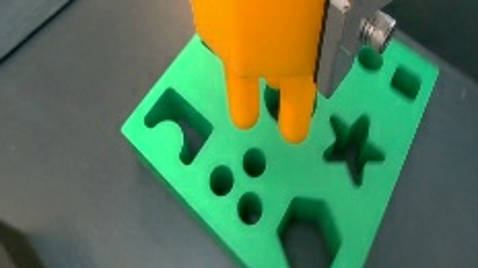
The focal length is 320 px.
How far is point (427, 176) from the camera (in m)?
0.33
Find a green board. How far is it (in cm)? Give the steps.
Location: (268, 198)
Endpoints: (137, 107), (386, 205)
Size in the image = sqrt((386 - 137)^2 + (205 - 107)^2) = 268 px
Physical size ≈ 23.9 cm
Depth = focal length * physical size / size in the image = 320 * 23.9 / 268 = 28.5 cm
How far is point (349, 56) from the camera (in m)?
0.13
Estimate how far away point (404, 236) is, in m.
0.31
